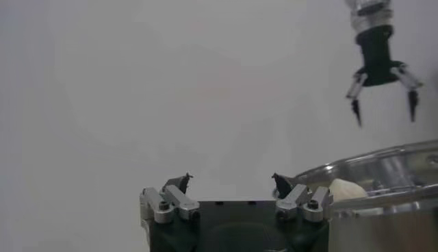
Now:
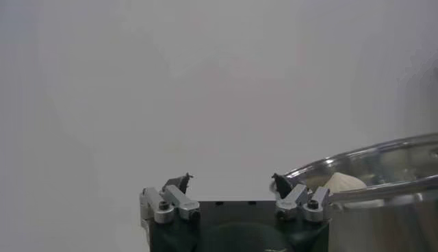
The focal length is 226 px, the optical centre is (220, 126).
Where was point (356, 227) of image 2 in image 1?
[356, 234]
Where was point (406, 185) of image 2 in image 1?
[404, 195]
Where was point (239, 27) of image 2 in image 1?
[239, 33]
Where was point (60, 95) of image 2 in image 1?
[62, 101]
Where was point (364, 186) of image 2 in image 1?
[364, 194]
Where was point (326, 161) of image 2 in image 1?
[326, 168]
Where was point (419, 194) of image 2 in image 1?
[417, 203]
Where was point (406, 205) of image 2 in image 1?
[404, 213]
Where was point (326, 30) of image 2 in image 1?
[325, 37]
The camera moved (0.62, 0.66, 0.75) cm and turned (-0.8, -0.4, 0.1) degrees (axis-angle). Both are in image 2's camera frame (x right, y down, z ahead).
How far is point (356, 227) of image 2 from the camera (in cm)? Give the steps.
Same point in image 1: (356, 234)
Lens distortion: small
Without the rotation = (356, 234) rotated by (0.8, 0.4, -0.1) degrees = (357, 230)
Parallax in y = 230 - 227 = 3 px, too small to triangulate
Depth by eye ≈ 20.1 cm
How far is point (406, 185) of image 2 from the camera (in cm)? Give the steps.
Same point in image 1: (404, 195)
Lens distortion: small
Without the rotation = (404, 195) rotated by (0.8, 0.4, -0.1) degrees = (406, 192)
Parallax in y = 192 - 185 = 7 px, too small to triangulate
Depth by eye ≈ 18.2 cm
